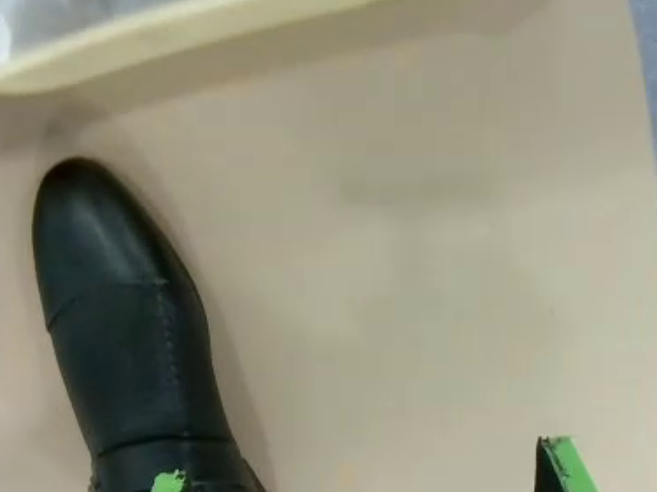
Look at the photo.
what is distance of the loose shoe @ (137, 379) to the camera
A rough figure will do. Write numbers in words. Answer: Twenty-eight centimetres.
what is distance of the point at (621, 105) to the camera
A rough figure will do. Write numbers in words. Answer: Thirty-three centimetres.
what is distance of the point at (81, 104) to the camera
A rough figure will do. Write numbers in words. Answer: Thirty-two centimetres.
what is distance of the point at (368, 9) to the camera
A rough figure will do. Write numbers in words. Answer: Thirty-one centimetres.
